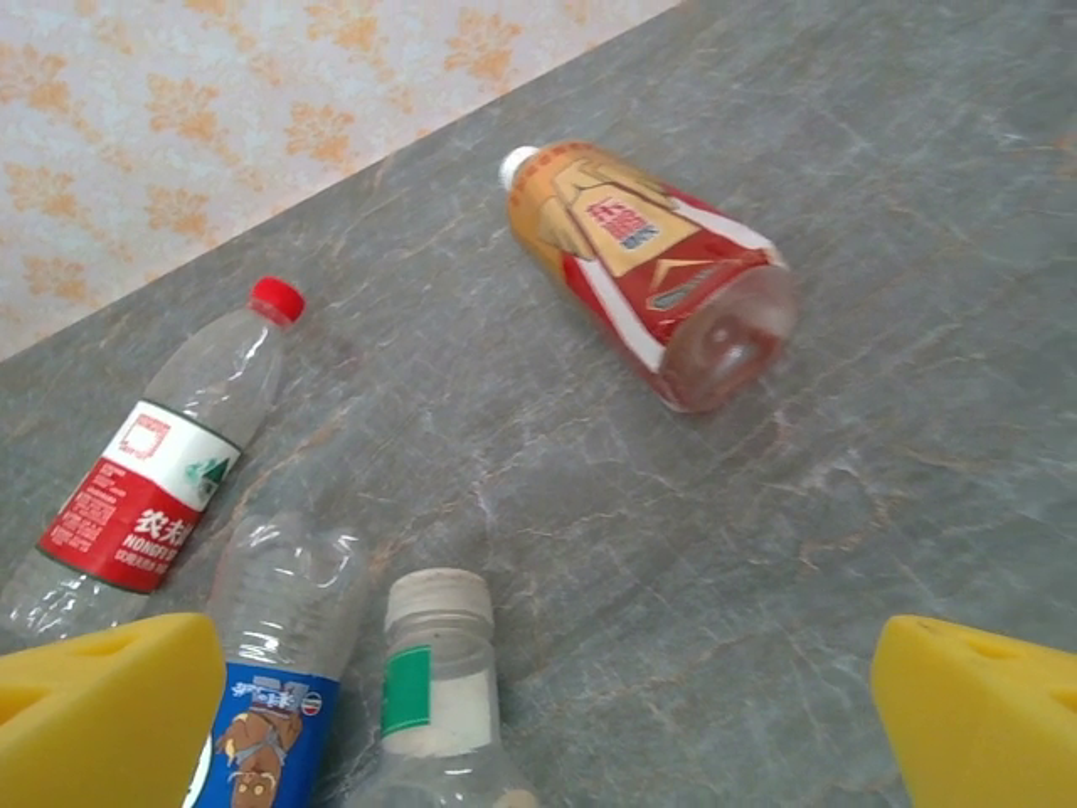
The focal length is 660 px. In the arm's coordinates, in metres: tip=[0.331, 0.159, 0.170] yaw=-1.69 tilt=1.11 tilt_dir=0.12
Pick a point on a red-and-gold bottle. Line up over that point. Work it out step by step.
Red-and-gold bottle: pixel (648, 271)
Going straight down, the gripper lands at: (756, 759)
Offset right in the image ~ 0.000 m
Offset up in the image ~ 0.161 m
Image right, in the arm's axes = (cos(yaw), sin(yaw)) = (cos(-1.69), sin(-1.69)) = (-0.119, -0.993)
Image up, in the arm's axes = (-sin(yaw), cos(yaw)) = (0.993, -0.119)
Move = offset right * image right + offset up * image up = 0.000 * (-0.119, -0.993) + 0.161 * (0.993, -0.119) = (0.160, -0.019) m
Target = tip + move = (0.331, 0.159) + (0.160, -0.019) = (0.491, 0.140) m
Distance to move = sqrt(0.160**2 + (-0.019)**2) = 0.161 m
Already lined up (within 0.02 m)? 0.161 >= 0.02, so no
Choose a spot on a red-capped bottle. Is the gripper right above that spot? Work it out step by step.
Red-capped bottle: pixel (162, 480)
Going straight down, the gripper lands at: (756, 759)
Offset right in the image ~ -0.271 m
Offset up in the image ~ 0.136 m
Image right, in the arm's axes = (cos(yaw), sin(yaw)) = (cos(-1.69), sin(-1.69)) = (-0.119, -0.993)
Image up, in the arm's axes = (-sin(yaw), cos(yaw)) = (0.993, -0.119)
Move = offset right * image right + offset up * image up = -0.271 * (-0.119, -0.993) + 0.136 * (0.993, -0.119) = (0.167, 0.253) m
Target = tip + move = (0.331, 0.159) + (0.167, 0.253) = (0.498, 0.412) m
Distance to move = sqrt(0.167**2 + 0.253**2) = 0.303 m
Lined up (within 0.02 m)? 0.303 >= 0.02, so no
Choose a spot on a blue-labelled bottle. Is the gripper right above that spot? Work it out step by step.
Blue-labelled bottle: pixel (278, 675)
Going straight down, the gripper lands at: (756, 759)
Offset right in the image ~ -0.161 m
Offset up in the image ~ 0.030 m
Image right, in the arm's axes = (cos(yaw), sin(yaw)) = (cos(-1.69), sin(-1.69)) = (-0.119, -0.993)
Image up, in the arm's axes = (-sin(yaw), cos(yaw)) = (0.993, -0.119)
Move = offset right * image right + offset up * image up = -0.161 * (-0.119, -0.993) + 0.030 * (0.993, -0.119) = (0.049, 0.156) m
Target = tip + move = (0.331, 0.159) + (0.049, 0.156) = (0.380, 0.315) m
Distance to move = sqrt(0.049**2 + 0.156**2) = 0.164 m
Lined up (within 0.02 m)? 0.164 >= 0.02, so no
